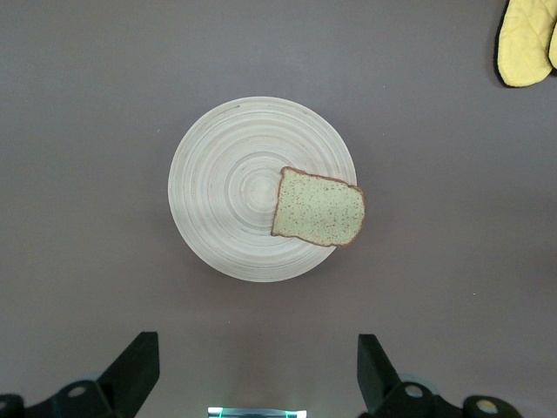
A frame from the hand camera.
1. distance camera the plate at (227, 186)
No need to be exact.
0.56m.
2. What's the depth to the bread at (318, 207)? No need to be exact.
0.54m.
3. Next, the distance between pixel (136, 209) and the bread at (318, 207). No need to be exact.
0.31m.
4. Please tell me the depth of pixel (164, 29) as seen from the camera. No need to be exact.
0.51m.
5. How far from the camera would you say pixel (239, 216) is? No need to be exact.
0.57m.
